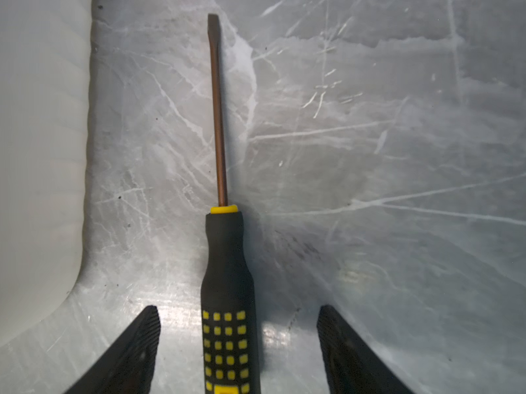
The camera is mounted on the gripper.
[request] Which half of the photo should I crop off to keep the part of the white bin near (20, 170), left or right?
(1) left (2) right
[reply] (2) right
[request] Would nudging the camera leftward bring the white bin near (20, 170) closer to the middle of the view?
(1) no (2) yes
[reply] (2) yes
